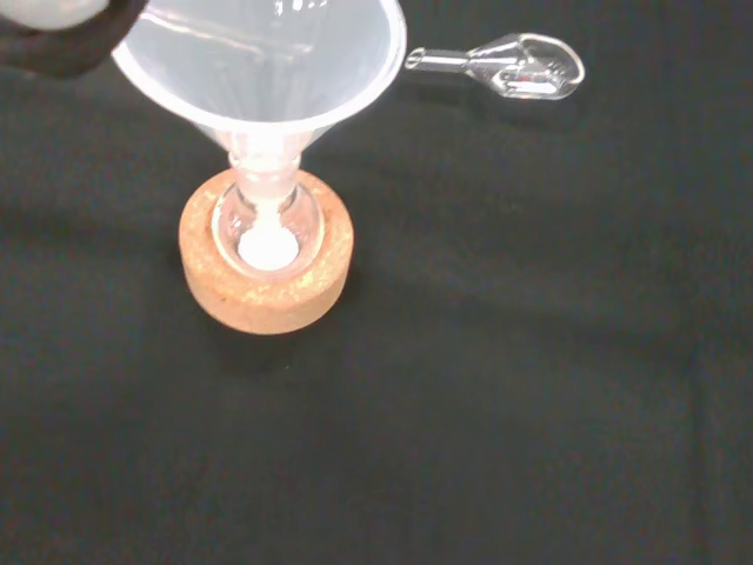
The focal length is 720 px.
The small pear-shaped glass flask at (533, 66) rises 2.2 cm from the table.
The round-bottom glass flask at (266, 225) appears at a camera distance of 31.1 cm.
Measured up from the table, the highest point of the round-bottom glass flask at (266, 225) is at 9.6 cm.
